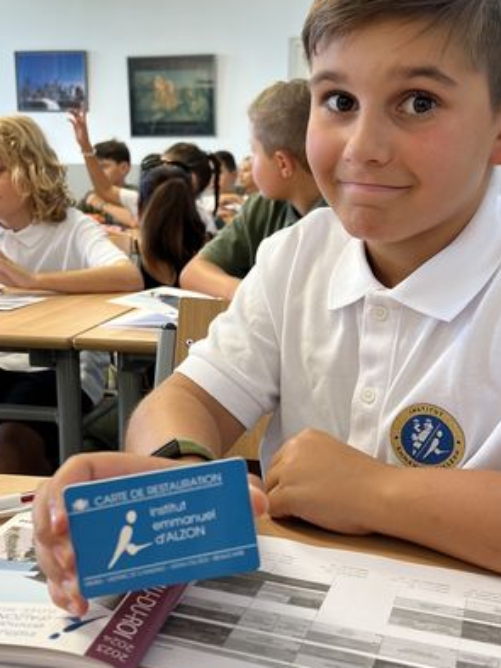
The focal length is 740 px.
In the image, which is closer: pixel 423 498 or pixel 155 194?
pixel 423 498

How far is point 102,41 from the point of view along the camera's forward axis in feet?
24.9

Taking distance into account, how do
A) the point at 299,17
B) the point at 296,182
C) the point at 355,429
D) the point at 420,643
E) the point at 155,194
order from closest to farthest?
the point at 420,643 < the point at 355,429 < the point at 296,182 < the point at 155,194 < the point at 299,17

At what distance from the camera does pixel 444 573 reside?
0.61 metres

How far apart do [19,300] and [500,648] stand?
194 centimetres

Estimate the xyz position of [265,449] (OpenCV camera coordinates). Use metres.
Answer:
(0.02, 0.17, 1.10)

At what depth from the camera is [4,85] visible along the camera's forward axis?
7860mm

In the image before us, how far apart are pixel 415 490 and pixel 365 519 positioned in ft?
0.17

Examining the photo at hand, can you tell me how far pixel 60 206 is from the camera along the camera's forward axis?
2.45m

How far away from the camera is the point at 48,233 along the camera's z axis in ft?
8.09

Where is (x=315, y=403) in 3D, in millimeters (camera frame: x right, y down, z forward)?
(86, 93, 974)

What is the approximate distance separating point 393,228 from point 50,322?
4.17 feet

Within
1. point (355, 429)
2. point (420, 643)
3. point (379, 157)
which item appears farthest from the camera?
point (355, 429)

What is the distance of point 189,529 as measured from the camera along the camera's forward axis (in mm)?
488

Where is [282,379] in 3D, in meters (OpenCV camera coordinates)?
(0.04, 0.06, 1.00)

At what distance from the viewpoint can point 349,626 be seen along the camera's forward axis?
21.0 inches

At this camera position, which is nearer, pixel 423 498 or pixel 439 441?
pixel 423 498

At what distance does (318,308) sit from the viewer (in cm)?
98

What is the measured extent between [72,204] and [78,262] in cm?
20

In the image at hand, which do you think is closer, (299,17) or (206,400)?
(206,400)

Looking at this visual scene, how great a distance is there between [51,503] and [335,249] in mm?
606

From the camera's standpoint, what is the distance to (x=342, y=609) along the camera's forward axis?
0.56 metres

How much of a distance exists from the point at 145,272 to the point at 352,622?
2.22m
